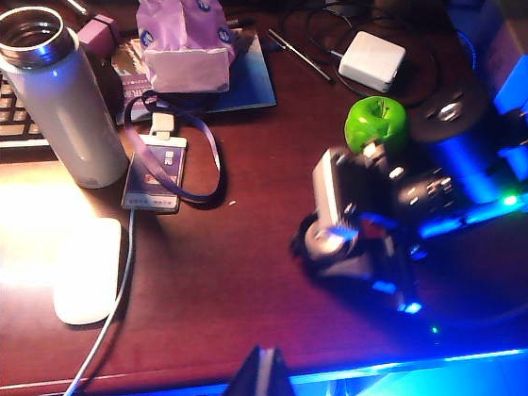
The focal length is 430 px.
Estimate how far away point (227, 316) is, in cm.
43.7
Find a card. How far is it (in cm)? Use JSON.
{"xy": [156, 176], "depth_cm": 50.6}
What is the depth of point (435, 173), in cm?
37.2
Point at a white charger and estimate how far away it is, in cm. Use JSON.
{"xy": [371, 60], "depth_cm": 62.2}
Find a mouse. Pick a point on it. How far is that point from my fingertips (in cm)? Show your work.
Where the fingertips would meet: pixel (265, 354), depth ≈ 9.5 cm
Mouse: pixel (88, 272), depth ≈ 43.6 cm
Ahead = object depth - fingertip depth = 43.6 - 9.5 = 34.1 cm
Right of the fingertips ≈ -21.3 cm
Down from the fingertips ≈ 5.2 cm
Distance = sqrt(ahead^2 + right^2 + down^2) = sqrt(34.1^2 + (-21.3)^2 + 5.2^2) = 40.5 cm
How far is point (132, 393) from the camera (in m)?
0.397
